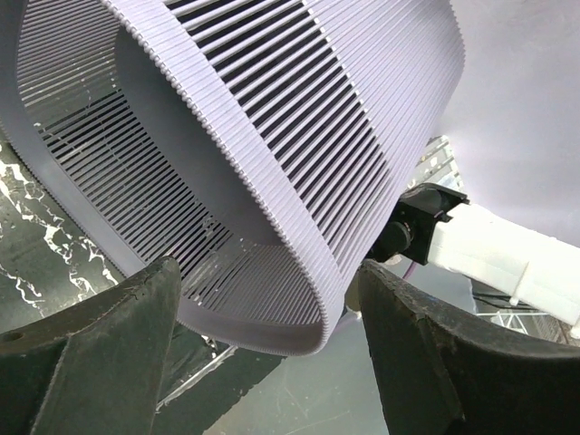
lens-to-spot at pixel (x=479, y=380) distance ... 0.065 m
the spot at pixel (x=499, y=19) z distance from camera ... 0.540 m
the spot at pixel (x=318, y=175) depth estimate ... 0.184 m
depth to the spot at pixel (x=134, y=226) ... 0.361 m
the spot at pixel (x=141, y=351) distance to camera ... 0.107 m
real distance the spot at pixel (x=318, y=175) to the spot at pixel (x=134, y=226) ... 0.239 m
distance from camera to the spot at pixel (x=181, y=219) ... 0.389 m
